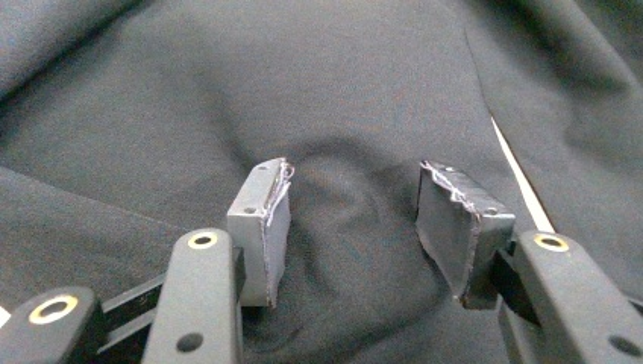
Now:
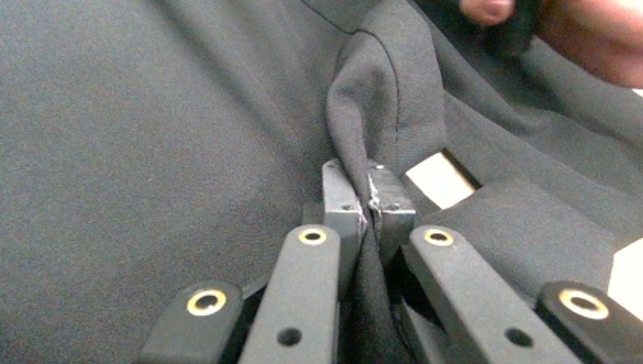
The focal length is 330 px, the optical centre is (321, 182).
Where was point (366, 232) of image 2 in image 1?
moved
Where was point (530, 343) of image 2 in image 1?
on the gripper
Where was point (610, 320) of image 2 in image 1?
on the gripper
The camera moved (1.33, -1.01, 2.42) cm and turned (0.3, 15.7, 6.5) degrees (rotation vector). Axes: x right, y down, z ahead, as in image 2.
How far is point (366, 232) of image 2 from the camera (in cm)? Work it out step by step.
In image 1: it moved, so can't triangulate
Depth by eye ≈ 8.5 cm
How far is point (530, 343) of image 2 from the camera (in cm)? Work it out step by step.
In image 1: it moves with the camera, so can't triangulate
Depth by eye ≈ 4.9 cm
